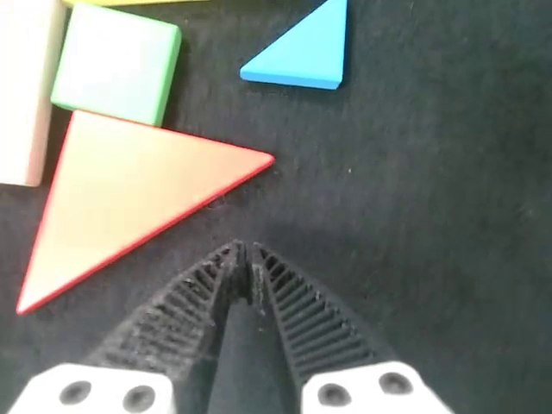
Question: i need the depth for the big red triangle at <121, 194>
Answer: 12.7 centimetres

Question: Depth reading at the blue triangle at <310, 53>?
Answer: 13.0 centimetres

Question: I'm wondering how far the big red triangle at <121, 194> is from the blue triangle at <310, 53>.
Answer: 7.8 centimetres

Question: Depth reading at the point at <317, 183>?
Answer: 13.7 centimetres

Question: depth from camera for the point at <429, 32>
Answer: 14.2 centimetres

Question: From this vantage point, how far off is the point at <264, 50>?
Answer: 13.0 centimetres

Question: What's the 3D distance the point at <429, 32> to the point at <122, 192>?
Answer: 12.1 centimetres

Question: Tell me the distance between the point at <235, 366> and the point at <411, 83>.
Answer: 11.6 centimetres

